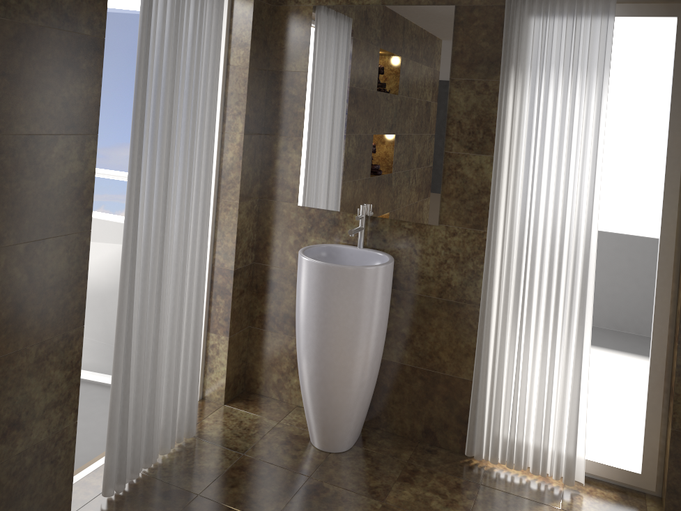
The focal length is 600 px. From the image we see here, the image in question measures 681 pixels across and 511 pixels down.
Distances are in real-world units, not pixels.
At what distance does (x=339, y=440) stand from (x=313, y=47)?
1.92 metres

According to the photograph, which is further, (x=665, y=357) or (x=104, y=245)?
(x=104, y=245)

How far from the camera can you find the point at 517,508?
9.14 ft

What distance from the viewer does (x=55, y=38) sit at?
1921 mm

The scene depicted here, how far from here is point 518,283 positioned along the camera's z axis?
2.84m

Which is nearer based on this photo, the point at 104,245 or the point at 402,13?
the point at 402,13

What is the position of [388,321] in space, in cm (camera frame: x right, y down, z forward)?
(24, 32, 318)

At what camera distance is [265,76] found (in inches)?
125

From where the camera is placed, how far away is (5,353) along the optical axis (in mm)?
2062

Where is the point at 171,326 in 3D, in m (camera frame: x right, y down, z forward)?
(-0.74, 0.30, 2.78)

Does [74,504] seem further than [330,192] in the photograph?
No

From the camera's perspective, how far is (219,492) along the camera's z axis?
2722 millimetres

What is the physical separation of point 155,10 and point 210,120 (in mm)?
600

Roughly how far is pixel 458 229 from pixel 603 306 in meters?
2.83

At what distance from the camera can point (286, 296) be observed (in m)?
3.39

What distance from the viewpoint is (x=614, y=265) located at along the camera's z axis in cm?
511

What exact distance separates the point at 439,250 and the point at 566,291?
0.59m

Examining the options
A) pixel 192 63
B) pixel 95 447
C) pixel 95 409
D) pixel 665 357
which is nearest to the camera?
pixel 192 63

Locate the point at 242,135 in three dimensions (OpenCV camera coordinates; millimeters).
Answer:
(-515, -617, 3098)

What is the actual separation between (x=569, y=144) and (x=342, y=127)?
3.65ft

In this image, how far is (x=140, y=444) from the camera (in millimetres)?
2707

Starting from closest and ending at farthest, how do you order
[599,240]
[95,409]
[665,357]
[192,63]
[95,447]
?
[192,63] < [665,357] < [95,447] < [95,409] < [599,240]

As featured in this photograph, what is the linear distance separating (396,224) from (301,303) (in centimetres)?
61
